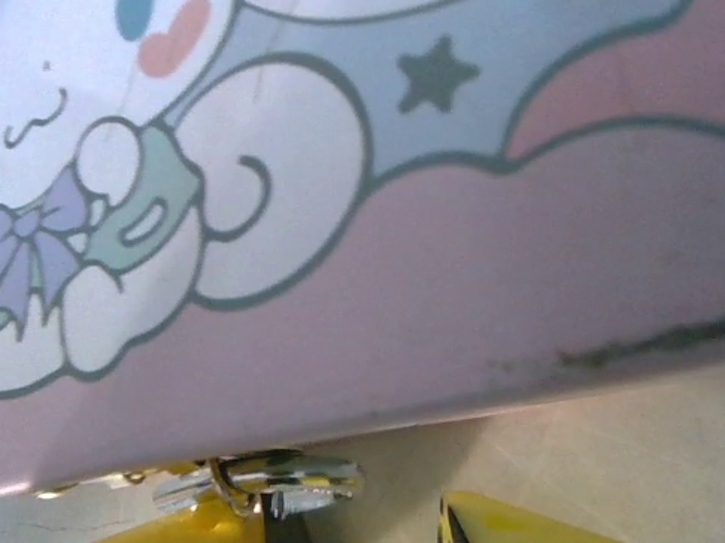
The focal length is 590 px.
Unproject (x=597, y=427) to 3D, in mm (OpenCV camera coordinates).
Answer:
(40, 27, 99)

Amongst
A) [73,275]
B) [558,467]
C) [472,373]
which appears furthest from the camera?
[558,467]

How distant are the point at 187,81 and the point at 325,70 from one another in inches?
0.59

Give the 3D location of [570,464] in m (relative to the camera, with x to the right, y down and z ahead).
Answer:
(0.036, 0.033, 0.100)

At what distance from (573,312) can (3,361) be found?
5.6 cm

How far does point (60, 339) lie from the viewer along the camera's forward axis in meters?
0.06

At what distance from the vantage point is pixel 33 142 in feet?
0.21

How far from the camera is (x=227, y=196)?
0.05 metres

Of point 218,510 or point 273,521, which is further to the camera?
point 273,521

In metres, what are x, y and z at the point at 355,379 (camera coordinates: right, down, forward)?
(0.000, 0.007, 0.039)

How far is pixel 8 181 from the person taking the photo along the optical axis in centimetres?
6.5

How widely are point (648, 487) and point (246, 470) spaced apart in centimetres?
6.5

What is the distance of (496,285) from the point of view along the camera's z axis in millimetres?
36

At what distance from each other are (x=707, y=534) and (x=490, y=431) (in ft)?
0.12

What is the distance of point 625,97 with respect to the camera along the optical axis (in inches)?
1.35

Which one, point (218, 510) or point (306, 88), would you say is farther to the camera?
point (218, 510)

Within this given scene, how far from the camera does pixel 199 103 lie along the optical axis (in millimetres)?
51

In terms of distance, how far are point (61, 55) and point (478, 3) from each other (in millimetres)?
47

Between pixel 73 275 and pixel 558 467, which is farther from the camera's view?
pixel 558 467

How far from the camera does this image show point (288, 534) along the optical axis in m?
0.11

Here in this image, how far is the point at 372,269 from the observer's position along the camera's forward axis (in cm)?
4.0

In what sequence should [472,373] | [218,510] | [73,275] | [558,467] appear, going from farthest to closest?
[558,467], [218,510], [73,275], [472,373]
